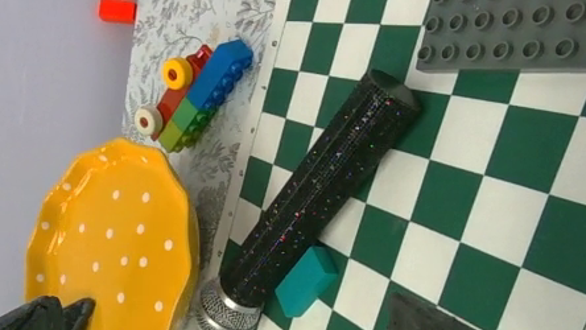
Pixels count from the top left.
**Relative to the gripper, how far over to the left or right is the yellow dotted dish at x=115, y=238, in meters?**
0.091 to the left

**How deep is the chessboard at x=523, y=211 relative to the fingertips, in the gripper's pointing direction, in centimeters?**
10.5

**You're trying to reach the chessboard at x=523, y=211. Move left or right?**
right

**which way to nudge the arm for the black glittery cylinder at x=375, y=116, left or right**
right

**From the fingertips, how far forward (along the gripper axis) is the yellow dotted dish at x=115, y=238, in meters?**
0.218

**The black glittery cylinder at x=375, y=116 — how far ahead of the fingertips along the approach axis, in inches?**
7.0

